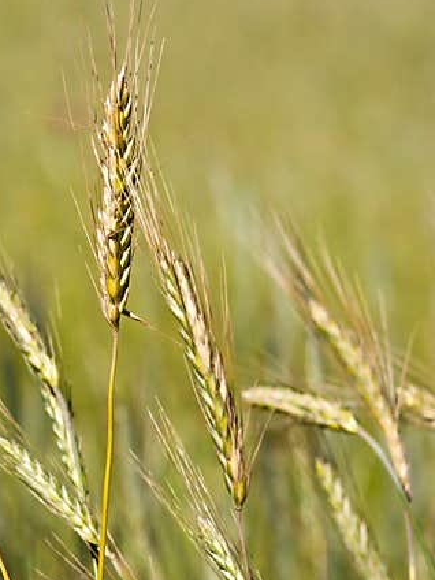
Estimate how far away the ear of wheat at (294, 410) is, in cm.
194.7
